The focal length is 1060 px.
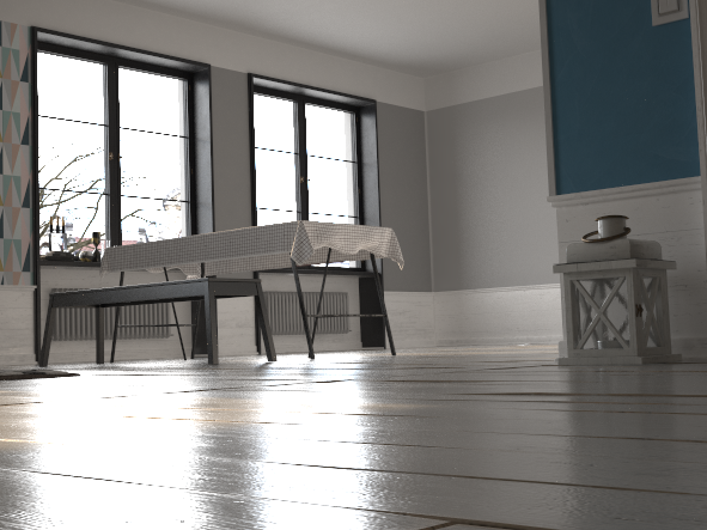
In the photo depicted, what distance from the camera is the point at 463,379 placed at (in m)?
2.58

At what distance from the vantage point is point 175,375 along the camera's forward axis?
3.76 meters

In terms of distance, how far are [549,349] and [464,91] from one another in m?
5.37

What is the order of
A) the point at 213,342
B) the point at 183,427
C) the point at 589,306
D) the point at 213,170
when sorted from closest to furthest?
the point at 183,427, the point at 589,306, the point at 213,342, the point at 213,170

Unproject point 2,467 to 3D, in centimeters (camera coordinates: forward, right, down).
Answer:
(96, -32, 19)

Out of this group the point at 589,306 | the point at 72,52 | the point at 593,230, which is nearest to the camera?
the point at 589,306

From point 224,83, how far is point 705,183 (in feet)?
22.2

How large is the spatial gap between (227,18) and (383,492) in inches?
356

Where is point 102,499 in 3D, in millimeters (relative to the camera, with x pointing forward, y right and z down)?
(738, -176, 165)

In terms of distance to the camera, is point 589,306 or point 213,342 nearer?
point 589,306

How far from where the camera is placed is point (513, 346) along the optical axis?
934 centimetres

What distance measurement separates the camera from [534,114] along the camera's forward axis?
35.9ft

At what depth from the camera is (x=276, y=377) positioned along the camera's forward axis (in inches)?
125

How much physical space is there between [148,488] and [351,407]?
2.89ft

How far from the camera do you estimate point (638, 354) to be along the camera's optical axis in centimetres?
328

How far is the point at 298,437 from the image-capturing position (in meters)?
1.17

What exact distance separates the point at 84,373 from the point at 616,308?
2.28 metres

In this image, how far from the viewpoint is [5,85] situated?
7941 millimetres

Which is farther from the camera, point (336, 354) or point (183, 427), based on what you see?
point (336, 354)

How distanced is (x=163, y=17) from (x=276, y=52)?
139 centimetres

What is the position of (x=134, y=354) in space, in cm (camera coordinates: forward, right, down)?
(899, -187, 77)

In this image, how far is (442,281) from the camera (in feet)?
38.3

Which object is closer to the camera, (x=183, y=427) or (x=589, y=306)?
(x=183, y=427)
